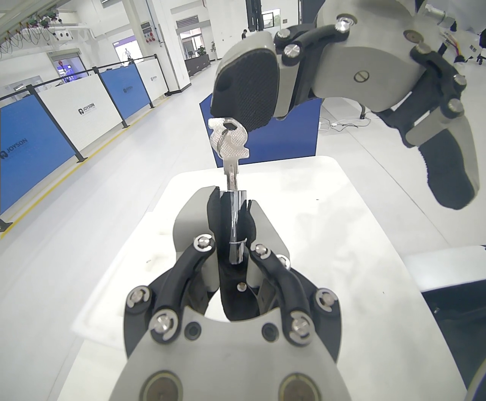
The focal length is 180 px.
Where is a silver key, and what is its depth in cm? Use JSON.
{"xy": [228, 138], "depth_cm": 11.4}
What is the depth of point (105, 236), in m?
1.43
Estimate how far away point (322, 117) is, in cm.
233.0
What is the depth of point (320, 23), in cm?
9.3
